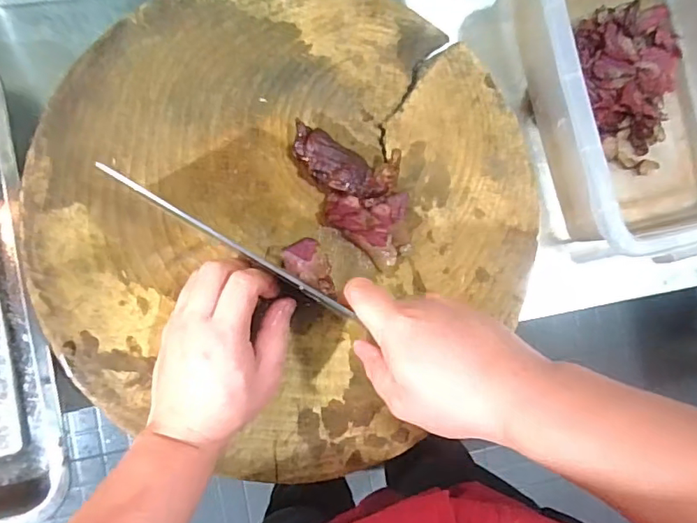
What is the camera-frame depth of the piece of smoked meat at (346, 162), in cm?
42.6
